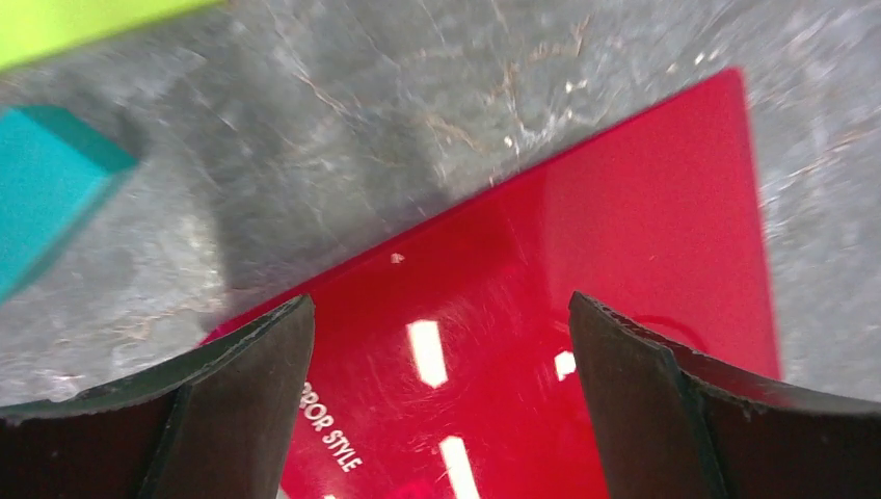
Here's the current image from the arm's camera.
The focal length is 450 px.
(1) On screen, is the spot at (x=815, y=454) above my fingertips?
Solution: No.
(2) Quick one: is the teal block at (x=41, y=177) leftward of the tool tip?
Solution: yes
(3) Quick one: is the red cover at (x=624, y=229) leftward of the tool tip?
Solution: no
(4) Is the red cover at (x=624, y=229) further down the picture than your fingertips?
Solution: No.
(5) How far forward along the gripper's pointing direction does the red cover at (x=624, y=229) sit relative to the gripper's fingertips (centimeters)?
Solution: Roughly 5.1cm ahead of the tips.
